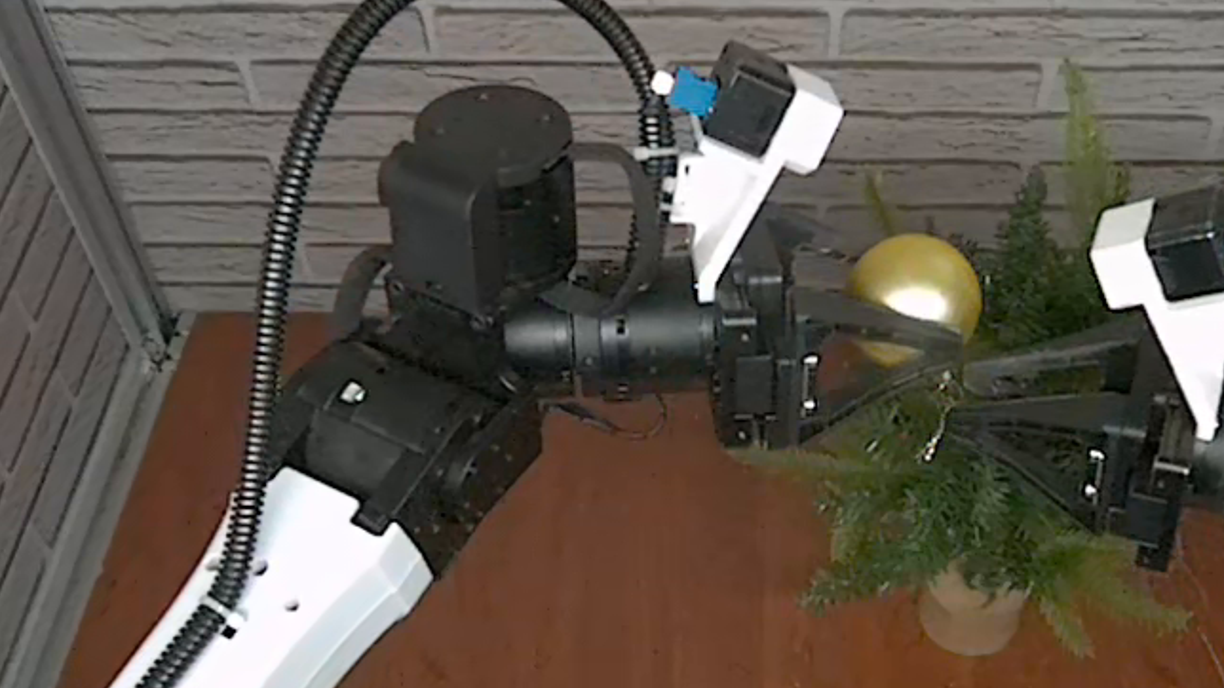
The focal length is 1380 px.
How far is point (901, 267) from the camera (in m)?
0.577
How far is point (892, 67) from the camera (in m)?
1.082
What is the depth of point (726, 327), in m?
0.519
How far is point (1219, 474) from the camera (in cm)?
54.4
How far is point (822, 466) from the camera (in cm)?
88.9
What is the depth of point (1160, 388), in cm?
54.8
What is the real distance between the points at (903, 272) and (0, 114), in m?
0.787
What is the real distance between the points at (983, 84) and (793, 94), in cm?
62.3
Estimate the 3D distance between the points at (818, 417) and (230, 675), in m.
0.239
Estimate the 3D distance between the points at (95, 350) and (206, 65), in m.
0.286
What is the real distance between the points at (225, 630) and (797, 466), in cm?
47.4
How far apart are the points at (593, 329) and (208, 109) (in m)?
0.701
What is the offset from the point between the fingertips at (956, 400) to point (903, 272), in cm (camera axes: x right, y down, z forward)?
-2.6, -5.2, -2.3
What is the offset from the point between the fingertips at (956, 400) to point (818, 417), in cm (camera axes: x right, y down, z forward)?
-6.3, 0.9, -4.9
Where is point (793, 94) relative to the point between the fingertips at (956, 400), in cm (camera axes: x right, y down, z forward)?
-7.5, -10.9, -9.1
